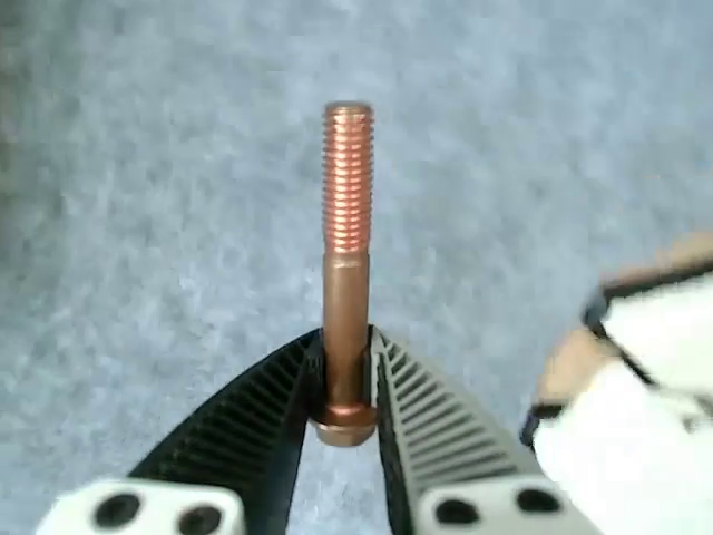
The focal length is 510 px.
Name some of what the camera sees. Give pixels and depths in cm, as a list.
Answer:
- copper bolt [347,223]: 10.7 cm

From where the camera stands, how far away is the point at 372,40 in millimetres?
120

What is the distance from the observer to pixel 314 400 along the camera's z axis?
0.12 meters

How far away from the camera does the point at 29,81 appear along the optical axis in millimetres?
112

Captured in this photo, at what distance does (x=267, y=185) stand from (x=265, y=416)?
0.201 feet

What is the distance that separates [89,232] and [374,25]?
0.290 feet

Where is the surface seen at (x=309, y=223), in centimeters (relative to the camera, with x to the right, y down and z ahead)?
(-1.1, -1.1, 14.0)

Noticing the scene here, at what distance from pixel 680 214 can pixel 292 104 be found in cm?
12.6

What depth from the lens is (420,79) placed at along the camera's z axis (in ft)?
0.41

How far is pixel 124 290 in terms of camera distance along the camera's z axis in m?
0.14

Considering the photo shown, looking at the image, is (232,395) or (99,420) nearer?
(232,395)

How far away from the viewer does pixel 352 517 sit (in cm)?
20.6

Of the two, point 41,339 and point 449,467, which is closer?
point 449,467

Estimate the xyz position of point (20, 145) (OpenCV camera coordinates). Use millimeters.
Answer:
(-76, -27, 118)

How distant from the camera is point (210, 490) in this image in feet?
0.24

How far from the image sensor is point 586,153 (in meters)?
0.14

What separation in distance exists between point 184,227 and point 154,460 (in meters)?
0.07

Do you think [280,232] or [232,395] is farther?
[280,232]
